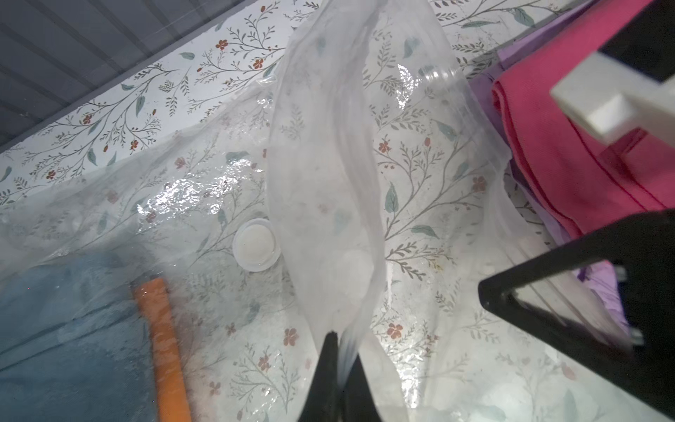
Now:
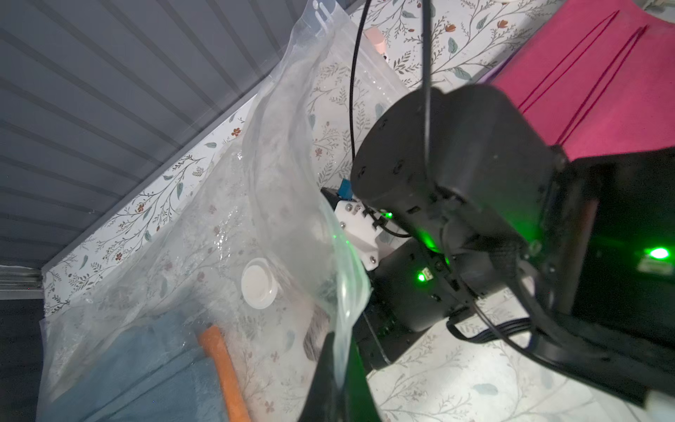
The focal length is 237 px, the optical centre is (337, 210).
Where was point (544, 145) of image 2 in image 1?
moved
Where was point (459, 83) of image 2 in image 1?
[518, 30]
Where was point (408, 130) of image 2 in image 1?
moved
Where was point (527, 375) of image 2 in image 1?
[547, 404]
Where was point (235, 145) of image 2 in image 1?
[219, 61]
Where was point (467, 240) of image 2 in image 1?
moved
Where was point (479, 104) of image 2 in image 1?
moved
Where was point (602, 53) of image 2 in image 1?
out of view
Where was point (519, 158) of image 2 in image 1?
moved
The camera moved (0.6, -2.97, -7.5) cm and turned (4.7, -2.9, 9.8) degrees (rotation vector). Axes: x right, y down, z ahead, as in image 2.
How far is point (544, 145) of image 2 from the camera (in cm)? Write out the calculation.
In image 1: it moved, so can't triangulate
Depth by eye ≈ 10.5 cm
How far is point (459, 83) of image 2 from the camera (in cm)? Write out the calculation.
In image 1: (518, 30)
Lens distortion: small, but non-square pixels can throw off triangulation
Depth by eye ≈ 35.7 cm
